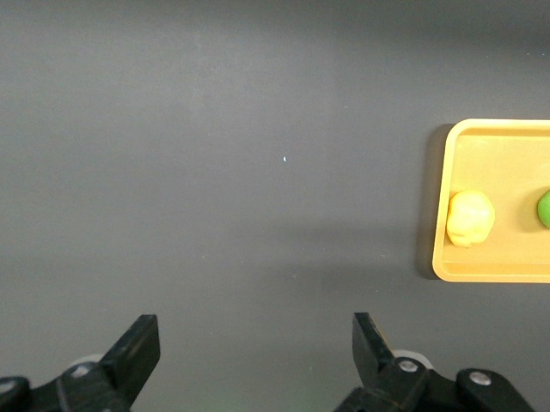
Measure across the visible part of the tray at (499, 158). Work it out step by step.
Physical size ≈ 26.1 cm
Edge pixels: (491, 119), (491, 281)
Size in the image = 281 − 119 = 162 px
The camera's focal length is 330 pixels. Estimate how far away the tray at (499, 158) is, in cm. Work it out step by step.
Depth = focal length × physical size ÷ size in the image = 330 × 26.1 ÷ 162 = 53.2 cm
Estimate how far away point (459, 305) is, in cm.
58.6
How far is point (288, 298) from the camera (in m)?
0.583
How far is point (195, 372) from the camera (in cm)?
61.1
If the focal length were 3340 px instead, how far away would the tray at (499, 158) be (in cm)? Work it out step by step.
Depth = focal length × physical size ÷ size in the image = 3340 × 26.1 ÷ 162 = 538.1 cm
